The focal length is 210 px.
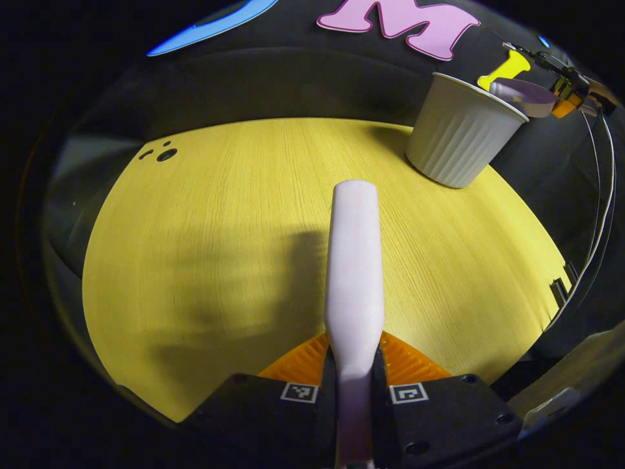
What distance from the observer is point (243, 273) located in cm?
21.8

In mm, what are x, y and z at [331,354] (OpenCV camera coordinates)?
(8, 80, 104)

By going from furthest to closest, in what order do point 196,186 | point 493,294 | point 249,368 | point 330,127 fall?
point 330,127 → point 196,186 → point 493,294 → point 249,368

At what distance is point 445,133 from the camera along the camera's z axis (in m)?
0.27

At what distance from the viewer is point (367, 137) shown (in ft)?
1.36

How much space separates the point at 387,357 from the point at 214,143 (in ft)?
1.51

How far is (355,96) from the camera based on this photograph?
355 mm

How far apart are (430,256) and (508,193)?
44.2 centimetres

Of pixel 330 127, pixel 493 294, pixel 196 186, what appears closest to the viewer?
pixel 493 294

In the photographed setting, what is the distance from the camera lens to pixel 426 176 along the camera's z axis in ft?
1.16

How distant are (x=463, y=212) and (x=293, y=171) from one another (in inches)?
12.22

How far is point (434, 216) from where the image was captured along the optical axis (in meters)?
0.29

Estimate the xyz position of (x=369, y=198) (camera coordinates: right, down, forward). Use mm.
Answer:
(40, -29, 143)

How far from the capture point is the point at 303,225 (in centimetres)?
26.0

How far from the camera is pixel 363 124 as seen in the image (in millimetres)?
451

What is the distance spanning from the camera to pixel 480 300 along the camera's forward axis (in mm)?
204

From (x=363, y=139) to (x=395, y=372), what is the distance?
0.46 meters

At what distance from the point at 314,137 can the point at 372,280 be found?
381 millimetres

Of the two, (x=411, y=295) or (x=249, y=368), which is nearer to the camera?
(x=249, y=368)

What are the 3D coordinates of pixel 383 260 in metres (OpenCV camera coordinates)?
(0.085, 0.036, 0.239)

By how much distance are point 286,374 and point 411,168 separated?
0.42 metres

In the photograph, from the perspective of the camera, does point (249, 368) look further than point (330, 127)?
No

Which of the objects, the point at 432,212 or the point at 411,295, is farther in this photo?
the point at 432,212
